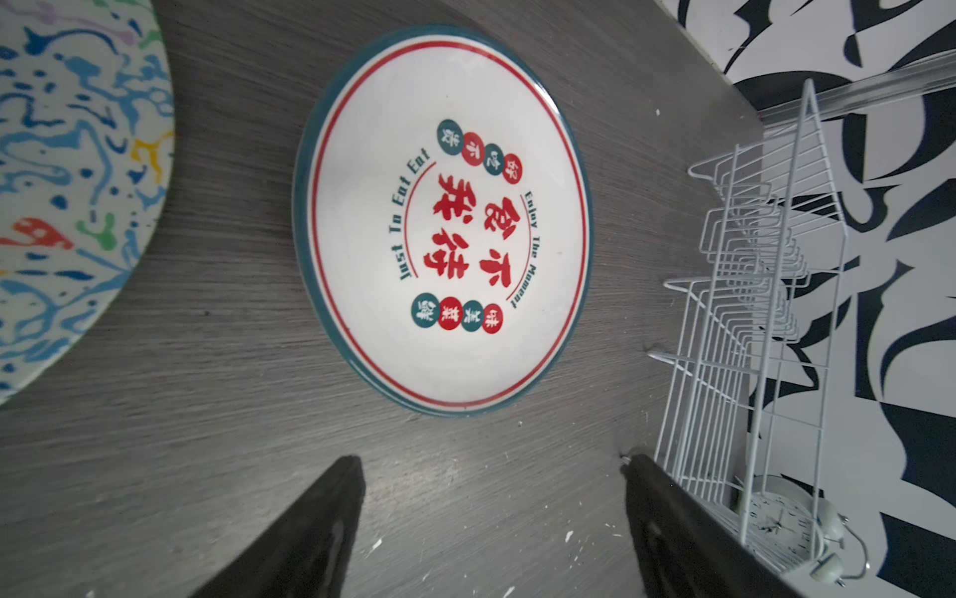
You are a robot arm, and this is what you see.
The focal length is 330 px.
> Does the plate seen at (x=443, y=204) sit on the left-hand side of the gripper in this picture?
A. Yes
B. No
A
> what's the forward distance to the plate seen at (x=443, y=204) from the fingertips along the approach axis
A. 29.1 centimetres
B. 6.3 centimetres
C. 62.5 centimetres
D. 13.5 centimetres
D
